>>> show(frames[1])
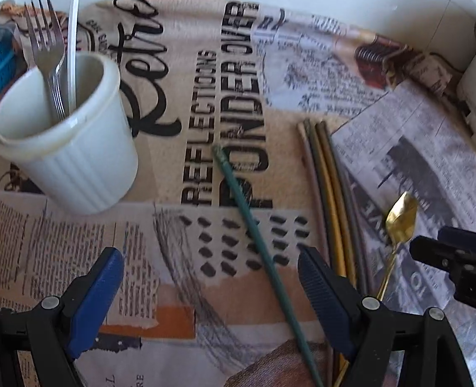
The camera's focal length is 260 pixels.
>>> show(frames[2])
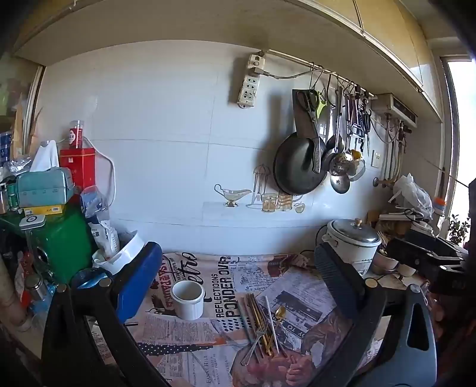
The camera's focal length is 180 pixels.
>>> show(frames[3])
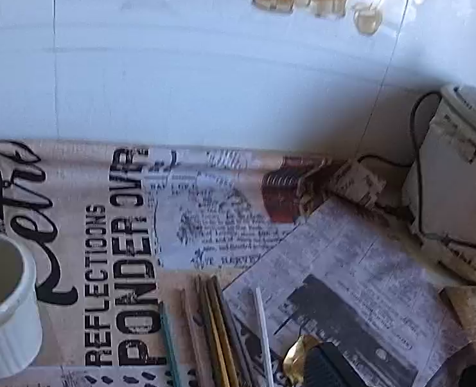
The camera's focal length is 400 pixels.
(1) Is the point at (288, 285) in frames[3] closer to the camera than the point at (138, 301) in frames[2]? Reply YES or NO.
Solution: NO
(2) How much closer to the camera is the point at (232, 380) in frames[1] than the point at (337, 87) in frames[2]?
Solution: 40 cm
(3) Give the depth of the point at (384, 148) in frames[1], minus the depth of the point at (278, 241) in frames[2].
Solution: -49 cm
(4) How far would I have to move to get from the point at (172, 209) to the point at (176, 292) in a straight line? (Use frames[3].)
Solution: 13 cm
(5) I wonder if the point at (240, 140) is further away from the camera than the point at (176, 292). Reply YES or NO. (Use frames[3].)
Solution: YES
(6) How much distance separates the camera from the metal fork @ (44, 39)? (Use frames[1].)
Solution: 11 cm
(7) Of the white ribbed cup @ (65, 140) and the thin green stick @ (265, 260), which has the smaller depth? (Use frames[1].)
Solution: The white ribbed cup
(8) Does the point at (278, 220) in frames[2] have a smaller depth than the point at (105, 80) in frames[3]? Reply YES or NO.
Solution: NO
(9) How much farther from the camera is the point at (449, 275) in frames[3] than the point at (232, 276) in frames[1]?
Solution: 34 cm
